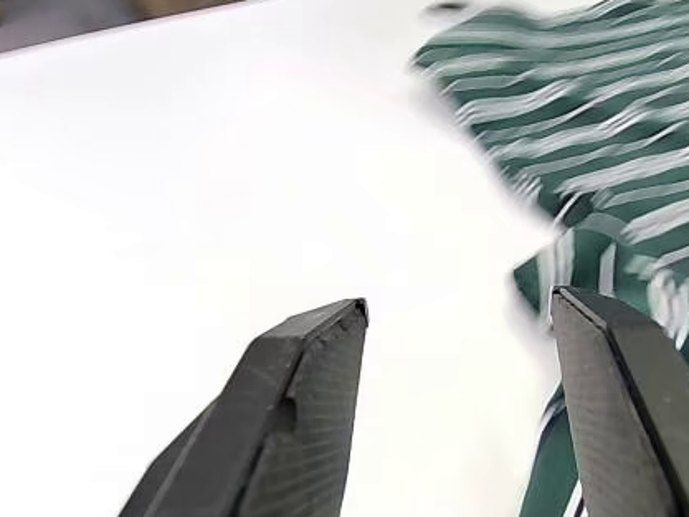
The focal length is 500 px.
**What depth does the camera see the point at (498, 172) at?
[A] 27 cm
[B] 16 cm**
A

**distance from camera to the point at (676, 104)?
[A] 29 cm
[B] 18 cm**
A

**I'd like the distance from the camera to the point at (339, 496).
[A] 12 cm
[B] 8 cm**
B

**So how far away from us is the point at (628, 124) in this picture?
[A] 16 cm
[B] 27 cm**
B

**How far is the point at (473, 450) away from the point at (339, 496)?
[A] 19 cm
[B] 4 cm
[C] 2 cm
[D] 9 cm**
D

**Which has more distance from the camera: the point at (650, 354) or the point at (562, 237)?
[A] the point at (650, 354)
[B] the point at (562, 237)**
B

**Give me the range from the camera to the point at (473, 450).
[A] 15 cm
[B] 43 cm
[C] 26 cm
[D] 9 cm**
A

